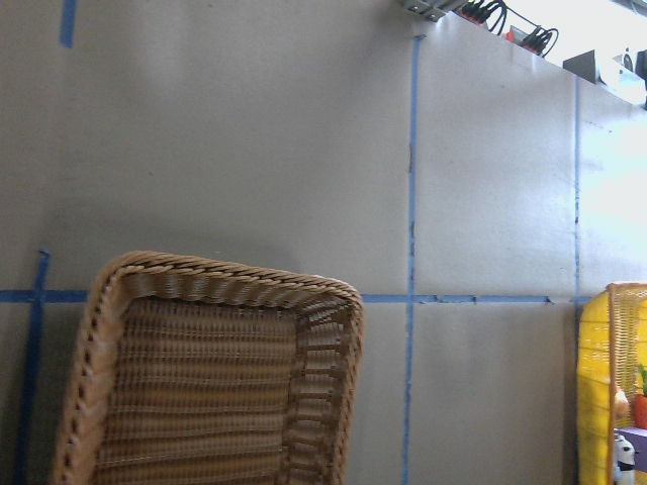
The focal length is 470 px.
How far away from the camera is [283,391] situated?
1.549 ft

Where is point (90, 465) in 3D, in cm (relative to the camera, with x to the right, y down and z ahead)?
(-17.5, 16.5, 35.1)

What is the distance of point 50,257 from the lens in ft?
1.216

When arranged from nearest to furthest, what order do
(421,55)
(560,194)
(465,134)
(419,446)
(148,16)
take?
(148,16) → (419,446) → (421,55) → (465,134) → (560,194)

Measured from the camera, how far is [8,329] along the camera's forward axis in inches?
13.71

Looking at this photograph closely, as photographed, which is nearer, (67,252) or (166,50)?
(67,252)

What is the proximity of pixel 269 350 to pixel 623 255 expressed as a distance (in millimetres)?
783

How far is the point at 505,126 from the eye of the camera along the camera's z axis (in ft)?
2.369

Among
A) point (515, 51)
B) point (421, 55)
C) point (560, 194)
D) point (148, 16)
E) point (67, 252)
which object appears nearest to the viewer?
point (67, 252)

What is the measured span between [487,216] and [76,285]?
542 millimetres

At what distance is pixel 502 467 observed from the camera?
67.6cm

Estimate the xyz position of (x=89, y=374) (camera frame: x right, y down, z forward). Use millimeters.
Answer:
(-161, 89, 323)

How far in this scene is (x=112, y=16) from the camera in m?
0.412

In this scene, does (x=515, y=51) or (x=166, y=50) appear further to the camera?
(x=515, y=51)

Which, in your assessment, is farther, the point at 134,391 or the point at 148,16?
the point at 148,16

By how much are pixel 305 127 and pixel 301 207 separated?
0.293ft

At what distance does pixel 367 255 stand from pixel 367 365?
128 millimetres

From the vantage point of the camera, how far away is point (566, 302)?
0.793m

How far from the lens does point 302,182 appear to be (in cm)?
51.3

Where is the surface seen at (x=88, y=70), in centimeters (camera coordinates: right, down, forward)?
(-20.0, -14.9, 39.9)

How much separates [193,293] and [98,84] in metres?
0.197

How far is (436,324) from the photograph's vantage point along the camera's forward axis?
0.616 meters

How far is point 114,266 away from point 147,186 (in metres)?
0.107
